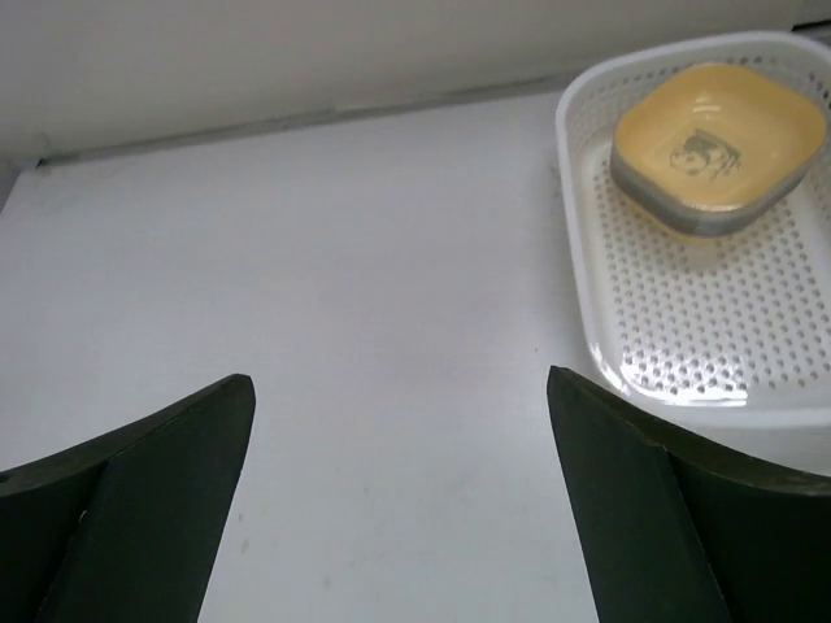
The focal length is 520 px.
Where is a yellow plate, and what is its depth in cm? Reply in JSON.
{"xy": [714, 146], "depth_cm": 45.4}
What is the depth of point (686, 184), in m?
0.434
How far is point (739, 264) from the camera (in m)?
0.457
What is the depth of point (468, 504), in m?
0.436
